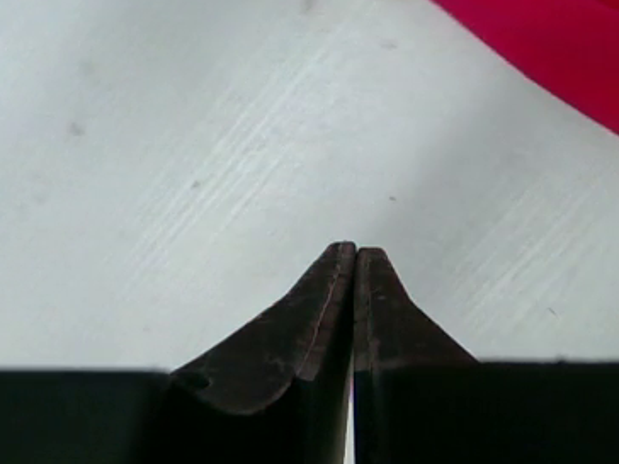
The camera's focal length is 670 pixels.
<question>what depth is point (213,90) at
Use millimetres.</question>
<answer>314 millimetres.</answer>
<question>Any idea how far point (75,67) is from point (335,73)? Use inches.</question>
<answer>They're about 5 inches apart.</answer>
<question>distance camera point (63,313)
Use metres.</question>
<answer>Roughly 0.34 metres from the viewpoint.</answer>
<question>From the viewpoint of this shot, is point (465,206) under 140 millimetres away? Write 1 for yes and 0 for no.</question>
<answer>0</answer>
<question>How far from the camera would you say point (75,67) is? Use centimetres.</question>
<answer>Maybe 32 centimetres.</answer>
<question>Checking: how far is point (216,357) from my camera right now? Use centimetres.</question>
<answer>That's 9 centimetres.</answer>
